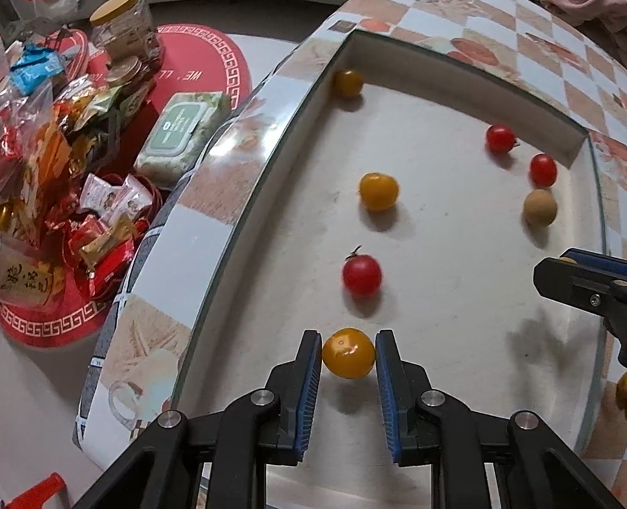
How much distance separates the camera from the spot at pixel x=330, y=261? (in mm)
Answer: Around 162 millimetres.
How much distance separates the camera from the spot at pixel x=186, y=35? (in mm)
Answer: Around 538 millimetres.
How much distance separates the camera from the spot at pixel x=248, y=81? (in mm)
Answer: Around 470 millimetres.
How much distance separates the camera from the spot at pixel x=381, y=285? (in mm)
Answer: Around 157 millimetres.
